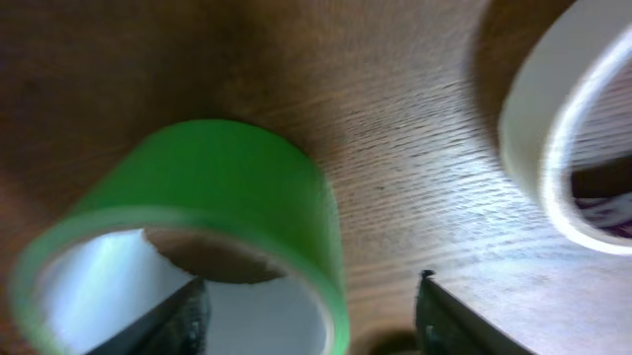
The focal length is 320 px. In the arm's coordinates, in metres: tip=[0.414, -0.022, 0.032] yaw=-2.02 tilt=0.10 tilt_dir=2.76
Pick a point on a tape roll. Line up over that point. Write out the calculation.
Tape roll: pixel (215, 177)
Where the gripper would land: (312, 293)
Error right in the picture ≈ -0.025 m
Error up in the picture ≈ 0.037 m
Picture right, in the arm's axes = (cos(yaw), sin(yaw)) = (cos(-2.02), sin(-2.02)) = (-0.434, -0.901)
Picture up, in the arm's axes = (-sin(yaw), cos(yaw)) = (0.901, -0.434)
Move = error right * picture right + error up * picture up = -0.025 * (-0.434, -0.901) + 0.037 * (0.901, -0.434) = (0.044, 0.006) m
Goal = tip + move = (0.414, -0.022) + (0.044, 0.006) = (0.458, -0.016) m
Distance to move = sqrt(0.044^2 + 0.006^2) = 0.044 m
Lined up already (within 0.02 m)? 0.044 >= 0.02, so no
